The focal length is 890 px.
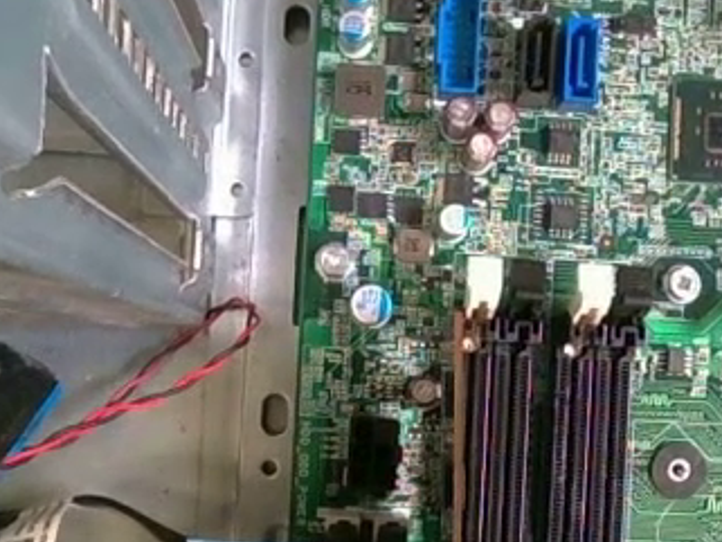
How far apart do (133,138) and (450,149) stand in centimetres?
8.5

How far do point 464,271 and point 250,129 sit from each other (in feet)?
0.191

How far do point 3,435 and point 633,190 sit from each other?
0.433 feet

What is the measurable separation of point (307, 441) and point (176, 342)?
3.7cm

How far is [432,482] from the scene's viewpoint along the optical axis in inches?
7.02

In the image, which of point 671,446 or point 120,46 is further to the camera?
point 671,446

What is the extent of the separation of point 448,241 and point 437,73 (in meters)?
0.035

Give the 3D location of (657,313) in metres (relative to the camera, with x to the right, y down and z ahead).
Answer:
(0.062, 0.009, 0.186)

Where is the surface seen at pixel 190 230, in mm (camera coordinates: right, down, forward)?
(-32, -7, 167)

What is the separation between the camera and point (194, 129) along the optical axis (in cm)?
16.8

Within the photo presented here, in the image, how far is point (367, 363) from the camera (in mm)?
182

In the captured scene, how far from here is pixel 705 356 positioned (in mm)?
185

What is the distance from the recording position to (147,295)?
0.141 metres

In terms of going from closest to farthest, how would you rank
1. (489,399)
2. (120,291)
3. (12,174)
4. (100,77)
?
(12,174) < (100,77) < (120,291) < (489,399)

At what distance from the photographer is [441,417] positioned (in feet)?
0.590

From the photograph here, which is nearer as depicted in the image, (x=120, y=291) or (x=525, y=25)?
(x=120, y=291)

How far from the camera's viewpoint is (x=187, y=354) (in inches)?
7.64

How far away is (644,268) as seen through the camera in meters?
0.170

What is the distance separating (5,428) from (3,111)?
0.310 feet

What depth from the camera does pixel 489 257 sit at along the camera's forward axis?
17.2 centimetres

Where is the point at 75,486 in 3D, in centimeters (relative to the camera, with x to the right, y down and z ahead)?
(-6.2, 4.7, 19.0)

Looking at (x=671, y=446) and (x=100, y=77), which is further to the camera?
(x=671, y=446)

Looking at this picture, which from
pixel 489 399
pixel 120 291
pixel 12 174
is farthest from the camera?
pixel 489 399
